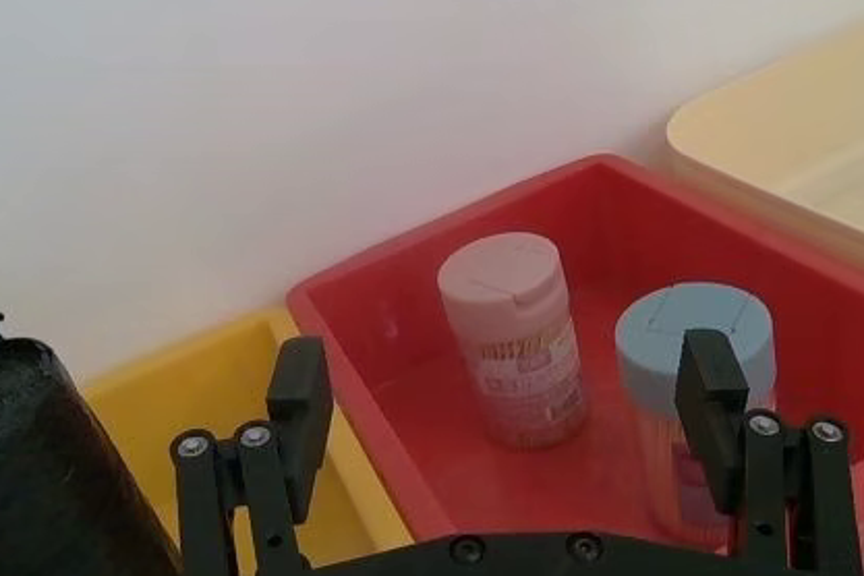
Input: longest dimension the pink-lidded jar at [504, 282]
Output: 10cm
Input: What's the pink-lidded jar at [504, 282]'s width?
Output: 5cm
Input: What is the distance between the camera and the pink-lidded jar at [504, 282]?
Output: 34cm
